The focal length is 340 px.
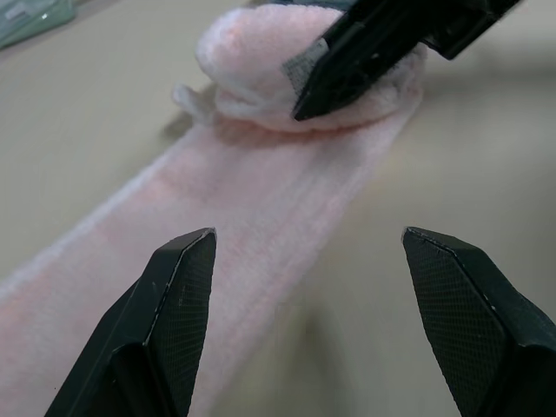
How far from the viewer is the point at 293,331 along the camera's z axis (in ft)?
0.435

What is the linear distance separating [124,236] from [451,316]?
15.0 centimetres

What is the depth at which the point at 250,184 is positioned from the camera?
18.5 cm

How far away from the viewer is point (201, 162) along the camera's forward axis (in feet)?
0.660

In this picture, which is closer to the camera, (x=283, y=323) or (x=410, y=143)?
(x=283, y=323)

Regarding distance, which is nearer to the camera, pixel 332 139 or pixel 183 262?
pixel 183 262

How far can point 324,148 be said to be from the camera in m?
0.193

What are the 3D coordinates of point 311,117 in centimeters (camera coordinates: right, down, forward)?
(1.8, -5.0, 18.7)

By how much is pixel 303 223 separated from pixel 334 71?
0.244ft

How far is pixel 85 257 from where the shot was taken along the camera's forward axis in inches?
6.46

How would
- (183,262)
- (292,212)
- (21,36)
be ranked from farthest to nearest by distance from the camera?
(21,36), (292,212), (183,262)

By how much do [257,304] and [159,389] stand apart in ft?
0.262

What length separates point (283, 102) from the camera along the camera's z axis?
0.621 ft

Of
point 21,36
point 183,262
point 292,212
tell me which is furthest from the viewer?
point 21,36

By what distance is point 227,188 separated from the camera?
0.185 m

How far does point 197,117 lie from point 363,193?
122 mm

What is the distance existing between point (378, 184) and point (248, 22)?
121 millimetres

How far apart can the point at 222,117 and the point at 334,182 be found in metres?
0.092

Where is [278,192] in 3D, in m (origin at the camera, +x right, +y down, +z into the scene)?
(0.000, -0.009, 0.178)

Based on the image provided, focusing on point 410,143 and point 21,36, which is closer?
point 410,143

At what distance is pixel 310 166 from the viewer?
186 mm

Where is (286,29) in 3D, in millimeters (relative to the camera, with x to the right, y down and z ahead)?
(5, -100, 189)

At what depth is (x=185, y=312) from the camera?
0.073 metres
